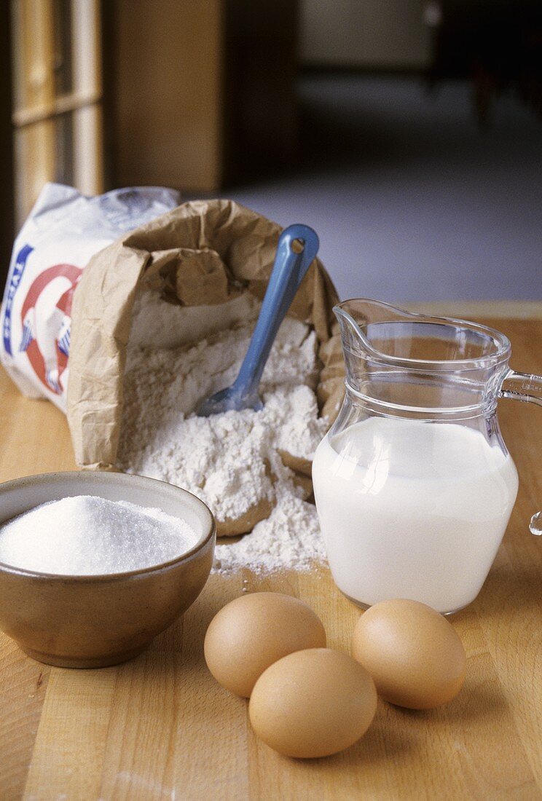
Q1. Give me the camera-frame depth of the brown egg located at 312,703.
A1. 537 millimeters.

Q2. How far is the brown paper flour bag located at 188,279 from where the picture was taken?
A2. 756 millimeters.

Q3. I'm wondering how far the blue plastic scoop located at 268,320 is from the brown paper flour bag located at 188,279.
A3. 52 millimeters.

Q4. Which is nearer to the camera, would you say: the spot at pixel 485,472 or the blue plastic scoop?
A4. The spot at pixel 485,472.

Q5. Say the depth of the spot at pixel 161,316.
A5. 781 millimeters.

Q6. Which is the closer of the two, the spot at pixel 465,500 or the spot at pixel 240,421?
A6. The spot at pixel 465,500.

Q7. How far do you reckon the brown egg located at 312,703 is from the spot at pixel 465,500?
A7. 128 millimeters.

